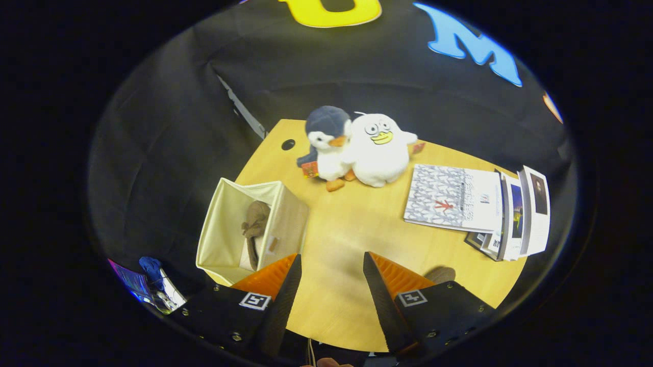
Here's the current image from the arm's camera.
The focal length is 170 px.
(1) From the camera, how far is the surface at [354, 130]?
(A) 0.345 meters (B) 0.213 meters
Solution: A
(2) What's the depth of the open storage box at pixel [224, 250] in this frame?
(A) 0.669 meters (B) 1.224 meters (C) 0.366 meters (D) 0.200 meters
Solution: C
(3) What distance is the surface at [323, 214] from the camera at?
(A) 0.446 meters (B) 0.771 meters (C) 1.335 meters
Solution: A
